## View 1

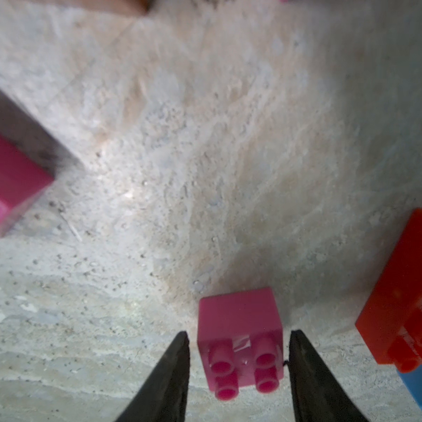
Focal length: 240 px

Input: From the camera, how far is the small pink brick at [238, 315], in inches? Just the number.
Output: 3.5
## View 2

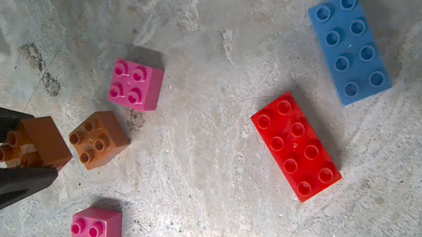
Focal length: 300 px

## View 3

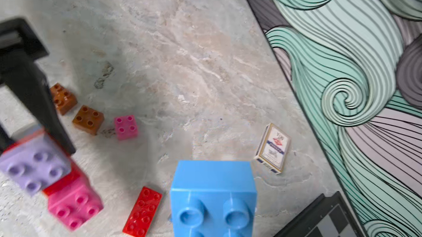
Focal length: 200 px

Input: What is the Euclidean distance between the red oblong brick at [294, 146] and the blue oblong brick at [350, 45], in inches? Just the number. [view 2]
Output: 2.7
